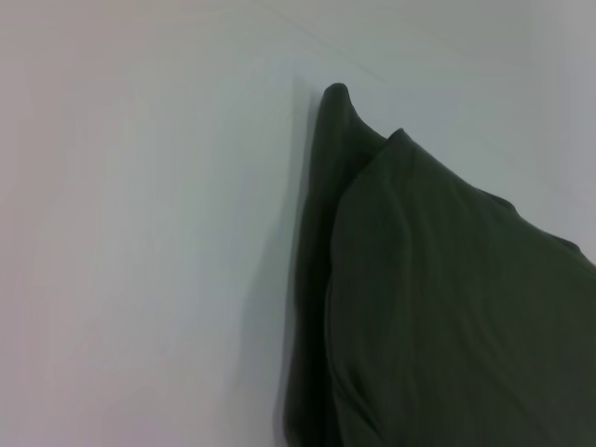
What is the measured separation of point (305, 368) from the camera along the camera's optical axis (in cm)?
22.2

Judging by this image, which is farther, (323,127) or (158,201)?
(323,127)

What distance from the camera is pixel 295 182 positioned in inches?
10.46

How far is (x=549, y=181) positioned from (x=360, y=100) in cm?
18.2

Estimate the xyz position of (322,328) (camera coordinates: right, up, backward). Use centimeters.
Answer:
(1.3, -4.2, -23.7)

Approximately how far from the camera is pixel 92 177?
205 mm

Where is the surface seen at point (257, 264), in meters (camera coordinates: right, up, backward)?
(-0.014, -0.015, -0.231)

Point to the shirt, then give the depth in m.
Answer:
(446,307), 0.276 m

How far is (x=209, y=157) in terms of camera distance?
0.793 feet

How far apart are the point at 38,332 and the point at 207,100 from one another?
0.128 m

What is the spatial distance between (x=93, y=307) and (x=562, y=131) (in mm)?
427

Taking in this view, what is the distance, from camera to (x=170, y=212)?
0.218 metres

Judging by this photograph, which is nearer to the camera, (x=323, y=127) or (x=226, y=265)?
(x=226, y=265)

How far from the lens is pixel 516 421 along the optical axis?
0.882ft

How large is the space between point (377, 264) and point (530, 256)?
5.84 inches

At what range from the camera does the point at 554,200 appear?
1.351ft

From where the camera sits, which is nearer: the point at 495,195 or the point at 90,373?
the point at 90,373

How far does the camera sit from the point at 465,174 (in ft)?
1.170
